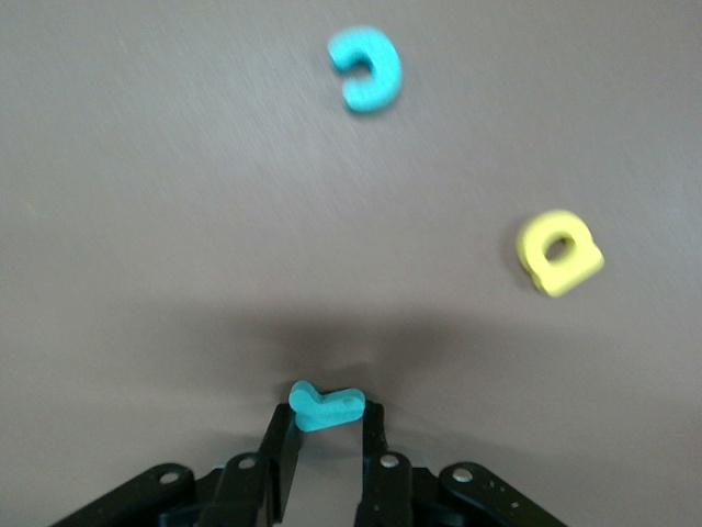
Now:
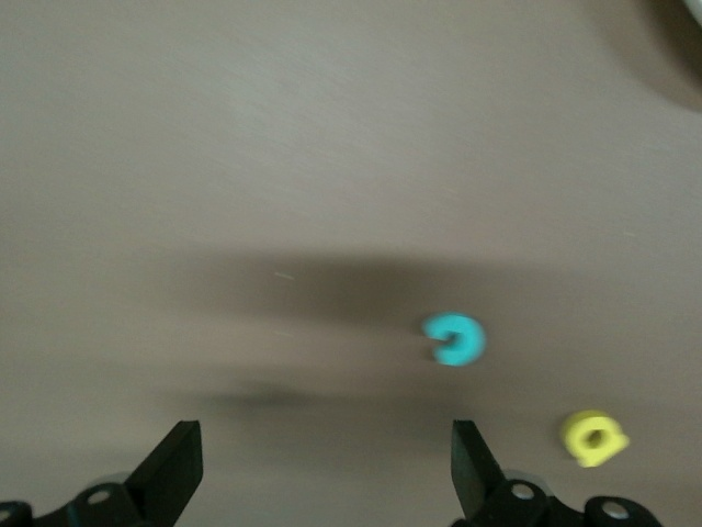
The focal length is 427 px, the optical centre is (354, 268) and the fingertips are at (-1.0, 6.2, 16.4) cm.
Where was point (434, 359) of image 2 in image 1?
[344, 100]
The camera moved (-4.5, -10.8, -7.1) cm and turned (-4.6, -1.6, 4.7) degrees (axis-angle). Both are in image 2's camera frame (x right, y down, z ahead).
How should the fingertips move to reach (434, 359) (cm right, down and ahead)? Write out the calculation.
Same point in image 1: (344, 100)
Lens distortion: small
With the camera's turn undone = (344, 100) rotated by (4.6, 1.6, -4.7) degrees = (340, 60)
Disparity in y = 60 − 359 = -299 px
Pixels from centre = 60 − 268 = -208 px
Depth = (focal length × move down − pixels from centre × move ahead) ÷ disparity = (427 × (-10.8) − (-208) × (-7.1)) ÷ (-299) = (-4611.6 − 1476.8) ÷ (-299) = -6088.4 ÷ (-299) = 20.4 cm
Right of the camera = (x − centre x) × depth ÷ focal length = (434 − 354) × 20.4 ÷ 427 = 3.8 cm
Down from the camera = (y − centre y) × depth ÷ focal length = (359 − 268) × 20.4 ÷ 427 = 4.3 cm
From the fingertips = (right, down, depth) − fingertips = (3.8, 4.3, 20.4) − (-1.0, 6.2, 16.4) = (4.8, -1.9, 4.0) cm
Would the fingertips close on that exact spot? no
